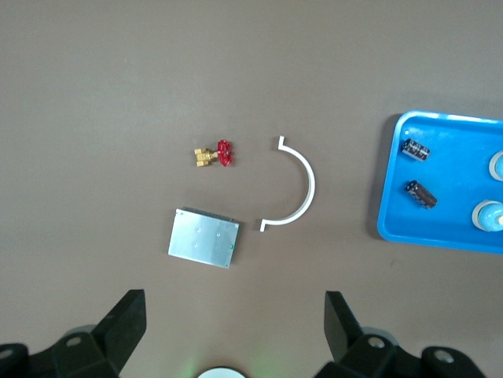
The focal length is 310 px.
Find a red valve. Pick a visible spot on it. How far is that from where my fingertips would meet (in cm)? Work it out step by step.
Where the fingertips would meet: pixel (234, 307), depth ≈ 16.4 cm
Red valve: pixel (224, 151), depth ≈ 58.8 cm
Forward = object depth − fingertip depth = 58.8 − 16.4 = 42.4 cm
Right of the fingertips ≈ -4.7 cm
Down from the fingertips ≈ -14.1 cm
Distance = √(forward² + right² + down²) = √(42.4² + (-4.7)² + (-14.1)²) = 44.9 cm
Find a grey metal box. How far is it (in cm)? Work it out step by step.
Position in the image: (203, 236)
Edge pixels: (173, 230), (234, 244)
Size in the image = √((234 − 173)² + (244 − 230)²) = 63 px
Real size ≈ 12.8 cm
Depth = focal length × real size / size in the image = 310 × 12.8 / 63 = 63.0 cm
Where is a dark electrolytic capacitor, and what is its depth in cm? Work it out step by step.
Position in the image: (418, 192)
Edge pixels: (409, 183), (432, 207)
Size in the image = √((432 − 409)² + (207 − 183)²) = 33 px
Real size ≈ 6.8 cm
Depth = focal length × real size / size in the image = 310 × 6.8 / 33 = 63.9 cm
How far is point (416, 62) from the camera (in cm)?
59.7
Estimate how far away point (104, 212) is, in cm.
65.5
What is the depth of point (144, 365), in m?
0.71
